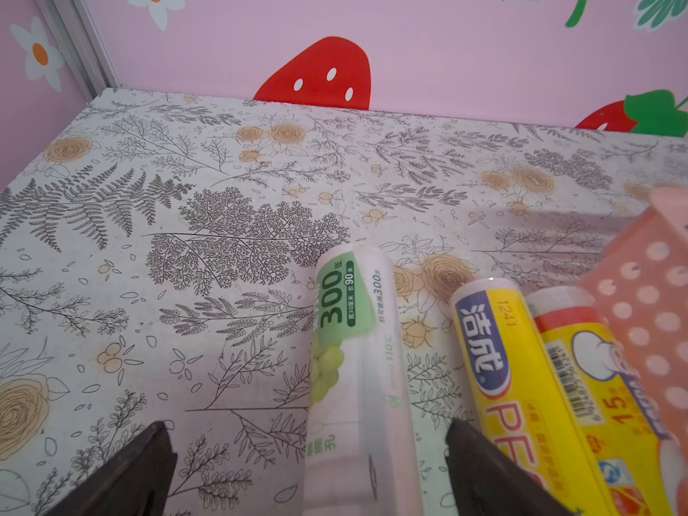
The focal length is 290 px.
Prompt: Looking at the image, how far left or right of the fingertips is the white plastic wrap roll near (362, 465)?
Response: right by 0.02 meters

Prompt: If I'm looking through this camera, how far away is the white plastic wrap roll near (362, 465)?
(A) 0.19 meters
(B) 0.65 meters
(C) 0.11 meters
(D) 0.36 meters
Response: (C)

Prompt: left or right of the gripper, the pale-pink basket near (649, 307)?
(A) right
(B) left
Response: (A)

